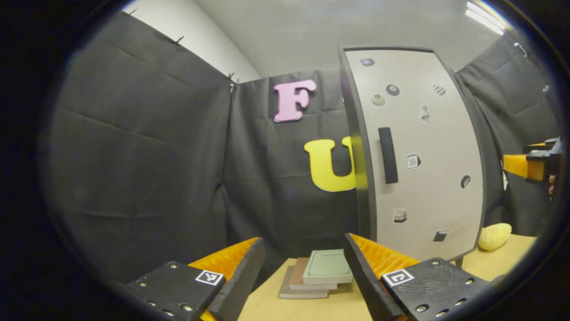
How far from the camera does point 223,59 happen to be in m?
1.518

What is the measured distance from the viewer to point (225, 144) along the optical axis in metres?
1.088

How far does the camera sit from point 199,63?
90.6cm

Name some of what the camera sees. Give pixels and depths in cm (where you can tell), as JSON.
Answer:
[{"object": "handle", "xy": [388, 156], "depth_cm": 36.0}, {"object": "cabinet", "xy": [419, 154], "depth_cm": 35.1}, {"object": "table", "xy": [306, 317]}]

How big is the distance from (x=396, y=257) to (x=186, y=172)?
0.909 meters

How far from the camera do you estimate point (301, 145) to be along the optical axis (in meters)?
0.967

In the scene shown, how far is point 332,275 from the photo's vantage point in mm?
470

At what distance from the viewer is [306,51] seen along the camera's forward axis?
1943 millimetres

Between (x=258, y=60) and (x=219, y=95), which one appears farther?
(x=258, y=60)

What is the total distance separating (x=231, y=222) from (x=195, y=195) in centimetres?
29.0

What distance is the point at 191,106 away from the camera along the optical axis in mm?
861

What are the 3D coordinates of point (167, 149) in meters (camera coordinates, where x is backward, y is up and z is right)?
(-0.696, 0.052, -0.576)

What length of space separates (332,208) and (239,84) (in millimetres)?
1205

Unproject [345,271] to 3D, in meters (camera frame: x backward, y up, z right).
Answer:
(-0.484, -0.471, 0.204)

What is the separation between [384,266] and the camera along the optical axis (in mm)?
79

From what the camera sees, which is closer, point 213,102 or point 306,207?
point 306,207

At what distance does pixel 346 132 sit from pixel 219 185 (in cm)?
82.3

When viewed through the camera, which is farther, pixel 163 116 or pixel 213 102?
pixel 213 102
